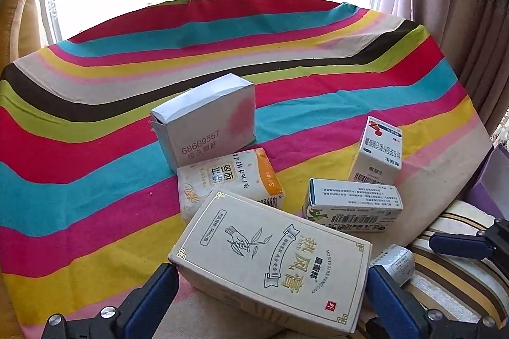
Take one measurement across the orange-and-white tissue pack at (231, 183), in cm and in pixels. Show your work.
Real size: about 7.2 cm
Endpoints: (178, 192), (276, 177)
Apparent size = sqrt((276 - 178)^2 + (192 - 177)^2) = 99 px
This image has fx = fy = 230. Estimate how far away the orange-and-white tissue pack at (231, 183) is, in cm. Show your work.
Depth = focal length * real size / apparent size = 230 * 7.2 / 99 = 16.7 cm
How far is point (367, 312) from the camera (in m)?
0.126
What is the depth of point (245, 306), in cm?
11.4
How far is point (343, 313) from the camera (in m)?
0.091
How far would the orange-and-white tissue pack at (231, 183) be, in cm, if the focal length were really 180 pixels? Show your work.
Depth = focal length * real size / apparent size = 180 * 7.2 / 99 = 13.1 cm
